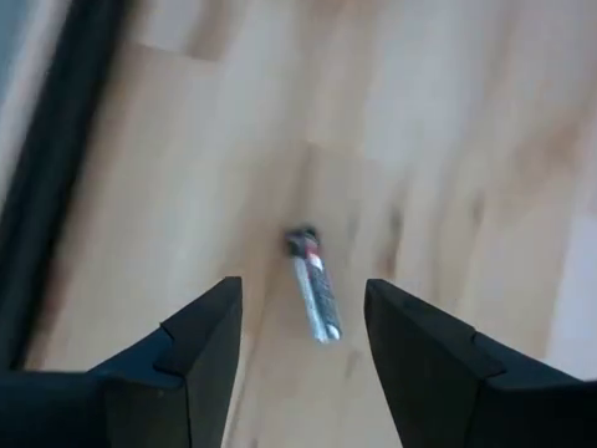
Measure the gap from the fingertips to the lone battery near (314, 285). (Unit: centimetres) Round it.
7 cm
